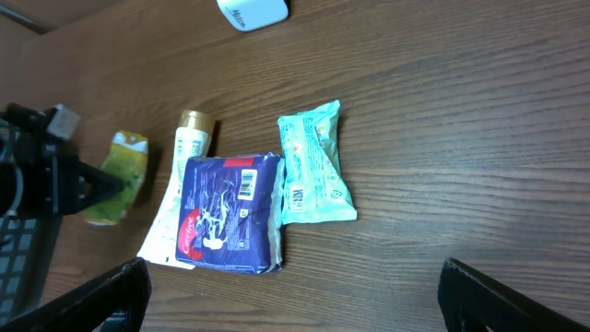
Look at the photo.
**To pan the camera from the white squeeze tube toward the mint-green packet at 318,201, which way should it turn, left or right?**
Right.

**To crop the white squeeze tube out of this picture while leaving the mint-green packet at 318,201 in, which edge, right or left, should the crop come from?**
Left.

**Seen from the camera, would moving leftward make the gripper's sideways miss of the purple pack worse?**
No.

**To separate the purple pack from the gripper, is it good advice to move the purple pack toward the camera image's left?**
Yes.

